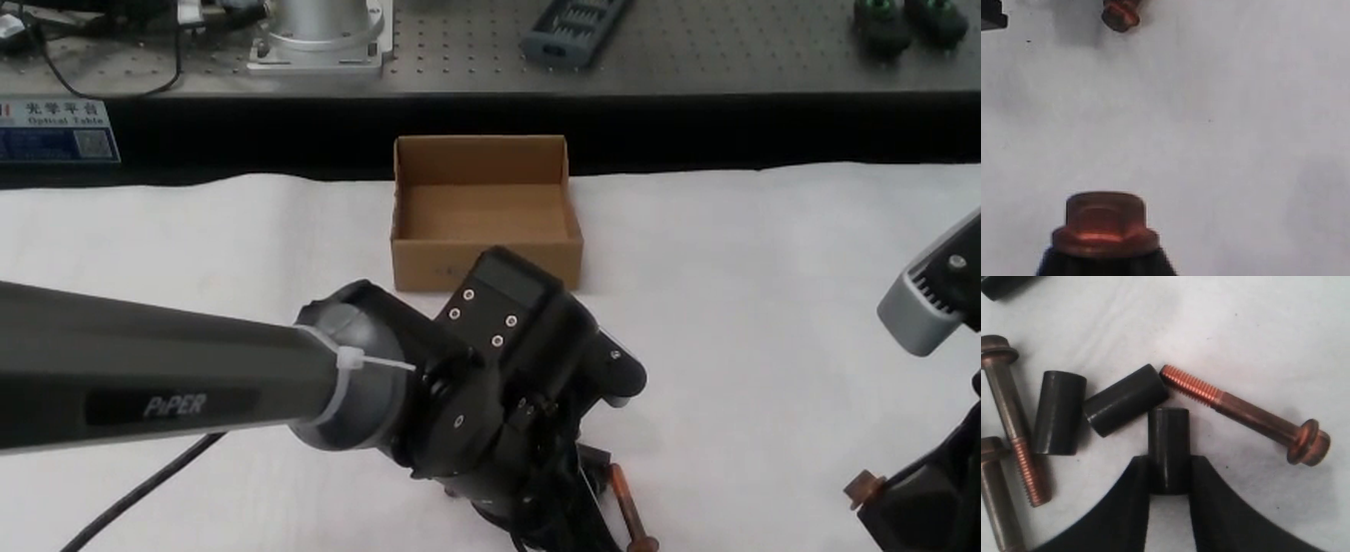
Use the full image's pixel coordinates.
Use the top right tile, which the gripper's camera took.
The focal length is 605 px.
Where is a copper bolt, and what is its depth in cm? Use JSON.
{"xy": [1107, 222], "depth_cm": 10.4}
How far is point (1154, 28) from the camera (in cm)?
30.6
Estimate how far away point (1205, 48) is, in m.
0.303
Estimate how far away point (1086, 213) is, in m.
0.105
